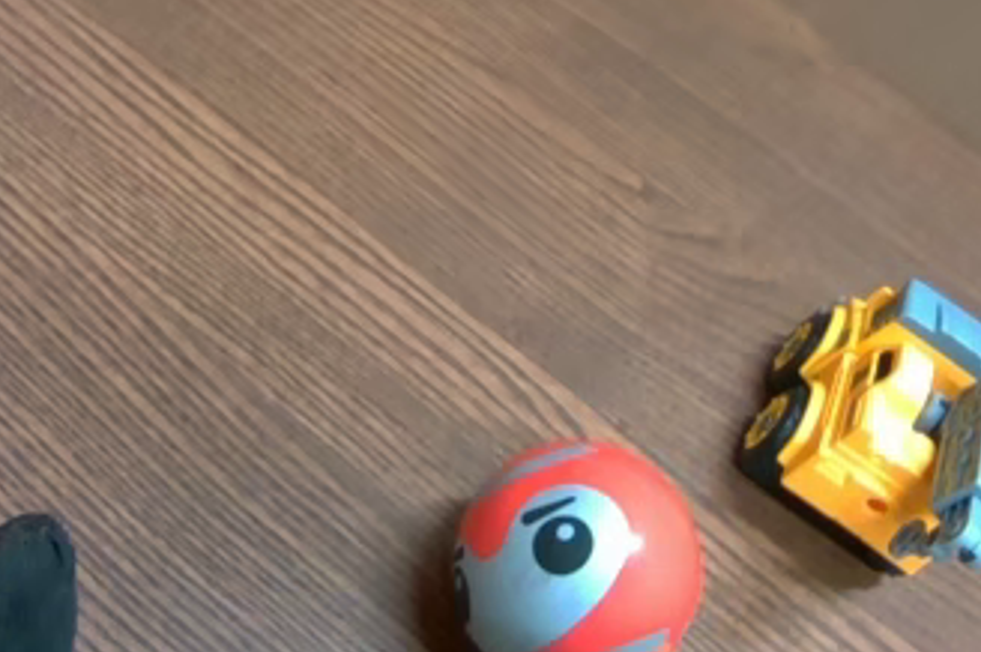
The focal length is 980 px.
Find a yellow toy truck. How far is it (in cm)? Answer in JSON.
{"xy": [892, 429], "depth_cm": 28.0}
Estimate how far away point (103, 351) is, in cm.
24.7
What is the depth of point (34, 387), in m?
0.23
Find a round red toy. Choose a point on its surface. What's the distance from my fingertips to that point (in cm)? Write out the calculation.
Where the fingertips would meet: at (546, 567), depth ≈ 9.5 cm
Round red toy: at (581, 551), depth ≈ 20.7 cm
Forward = object depth - fingertip depth = 20.7 - 9.5 = 11.2 cm
Right of the fingertips ≈ 0.6 cm
Down from the fingertips ≈ 3.6 cm
Straight-line distance = √(forward² + right² + down²) = √(11.2² + 0.6² + 3.6²) = 11.8 cm
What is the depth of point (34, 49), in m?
0.30
